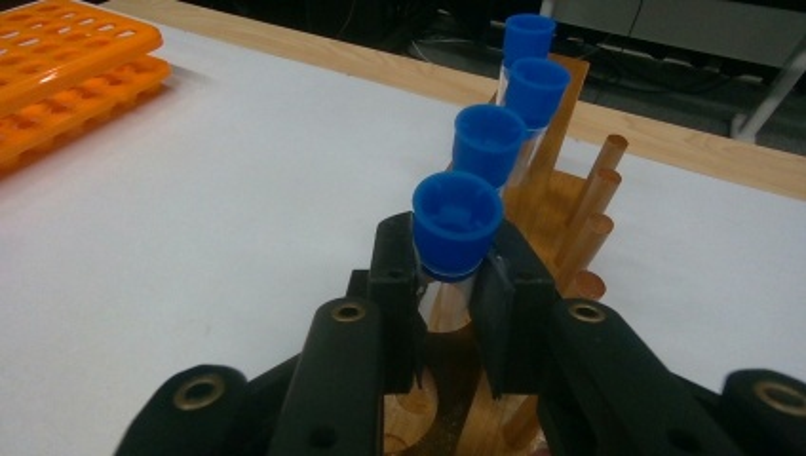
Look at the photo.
Q: I'm about to grab the blue cap located at 457,221. How wide is it, in centimeters?
A: ~1.5 centimetres.
